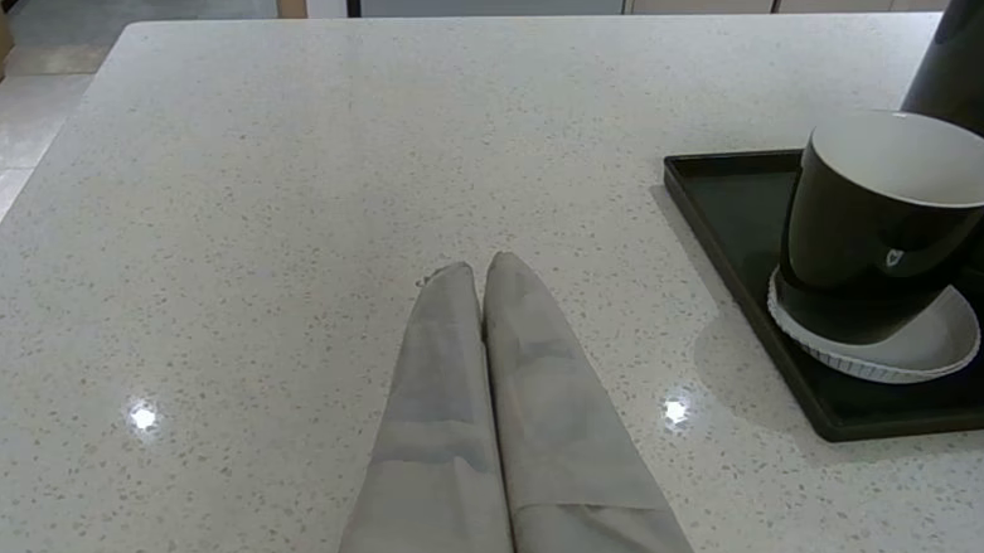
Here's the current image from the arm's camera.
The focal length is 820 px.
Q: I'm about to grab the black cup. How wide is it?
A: 8.6 centimetres
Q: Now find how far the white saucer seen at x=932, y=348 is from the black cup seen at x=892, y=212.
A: 10.0 centimetres
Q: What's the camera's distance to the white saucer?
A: 42.0 centimetres
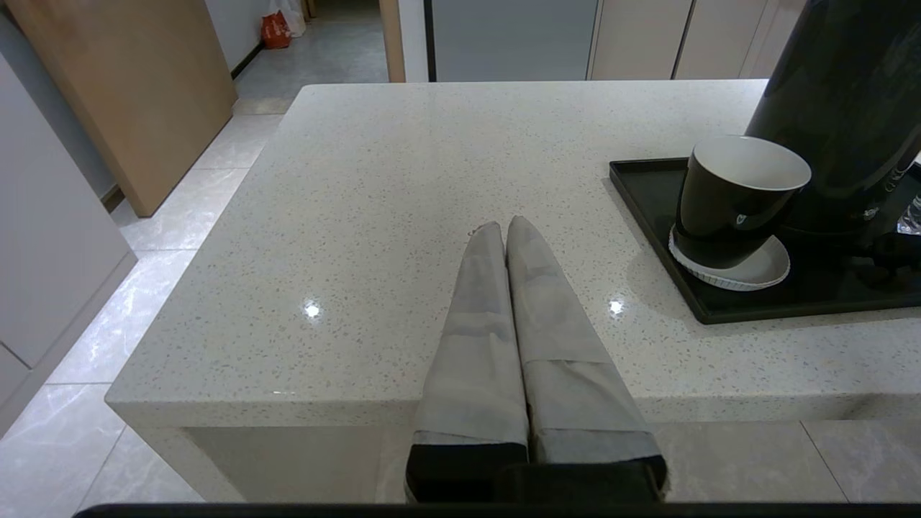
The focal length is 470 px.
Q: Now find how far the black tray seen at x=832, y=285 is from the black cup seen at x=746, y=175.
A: 13.0 centimetres
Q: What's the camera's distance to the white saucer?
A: 42.0 centimetres
